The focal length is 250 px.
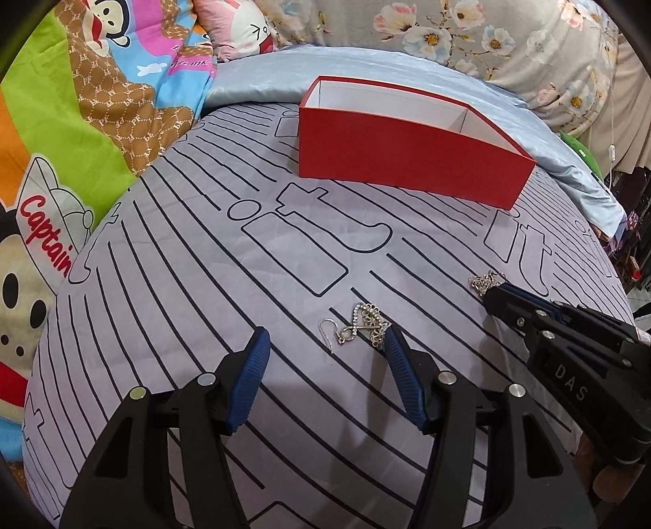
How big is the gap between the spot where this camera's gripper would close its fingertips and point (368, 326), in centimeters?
2.4

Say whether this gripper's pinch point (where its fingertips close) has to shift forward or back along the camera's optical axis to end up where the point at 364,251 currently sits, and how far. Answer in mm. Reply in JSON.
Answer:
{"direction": "forward", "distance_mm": 34}

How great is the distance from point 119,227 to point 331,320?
19.8cm

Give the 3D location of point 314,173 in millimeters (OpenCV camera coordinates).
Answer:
(-9, -80, 209)

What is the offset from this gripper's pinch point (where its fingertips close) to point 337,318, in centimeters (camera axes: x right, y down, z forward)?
(0.7, -0.5, 0.5)

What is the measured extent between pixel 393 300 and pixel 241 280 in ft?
0.300

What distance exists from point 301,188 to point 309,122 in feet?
0.185

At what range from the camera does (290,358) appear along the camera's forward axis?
0.120m

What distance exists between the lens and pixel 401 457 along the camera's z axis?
0.294ft

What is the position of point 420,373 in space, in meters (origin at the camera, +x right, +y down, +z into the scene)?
(0.034, 0.039, 0.079)

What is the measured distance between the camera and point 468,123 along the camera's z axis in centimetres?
28.4

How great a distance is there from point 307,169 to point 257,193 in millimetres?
48

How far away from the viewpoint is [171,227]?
16.6 cm

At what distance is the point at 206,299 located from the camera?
13.5cm

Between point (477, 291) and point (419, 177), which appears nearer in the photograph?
point (477, 291)

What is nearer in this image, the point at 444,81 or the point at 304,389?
the point at 304,389

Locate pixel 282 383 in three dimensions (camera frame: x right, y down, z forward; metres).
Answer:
(-0.021, 0.058, 0.112)

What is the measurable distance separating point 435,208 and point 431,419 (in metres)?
0.179

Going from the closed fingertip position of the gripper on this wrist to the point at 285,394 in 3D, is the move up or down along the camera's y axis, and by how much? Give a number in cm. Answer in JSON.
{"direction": "down", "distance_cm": 2.8}

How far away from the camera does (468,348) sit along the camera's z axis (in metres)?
0.126

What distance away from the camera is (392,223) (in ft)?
0.602

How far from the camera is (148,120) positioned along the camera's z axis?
0.895ft

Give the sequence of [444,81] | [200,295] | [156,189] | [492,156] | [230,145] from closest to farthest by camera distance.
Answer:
[200,295]
[492,156]
[156,189]
[230,145]
[444,81]

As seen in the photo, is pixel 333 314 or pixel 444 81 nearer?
pixel 333 314

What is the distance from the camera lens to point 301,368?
118 millimetres

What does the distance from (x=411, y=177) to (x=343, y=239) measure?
95mm

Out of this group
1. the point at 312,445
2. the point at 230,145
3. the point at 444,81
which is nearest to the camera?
the point at 312,445
